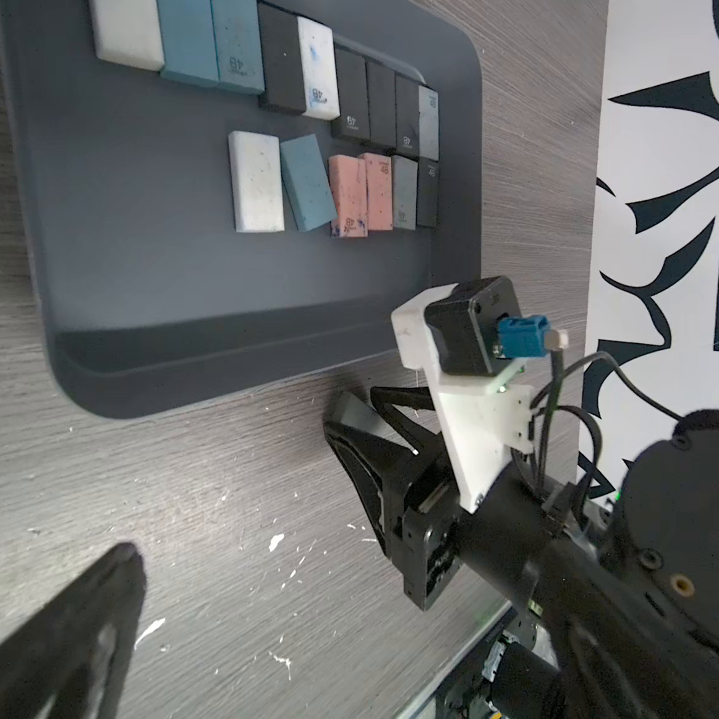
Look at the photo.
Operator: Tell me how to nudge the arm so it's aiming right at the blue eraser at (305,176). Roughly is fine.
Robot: Left by 2 cm and up by 6 cm
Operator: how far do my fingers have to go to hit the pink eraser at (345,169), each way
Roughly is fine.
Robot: Right by 1 cm, up by 6 cm and forward by 20 cm
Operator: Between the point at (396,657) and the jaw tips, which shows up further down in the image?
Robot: The point at (396,657)
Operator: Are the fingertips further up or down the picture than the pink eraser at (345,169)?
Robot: Down
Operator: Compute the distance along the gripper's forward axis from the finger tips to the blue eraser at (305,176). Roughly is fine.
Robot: Roughly 18 cm
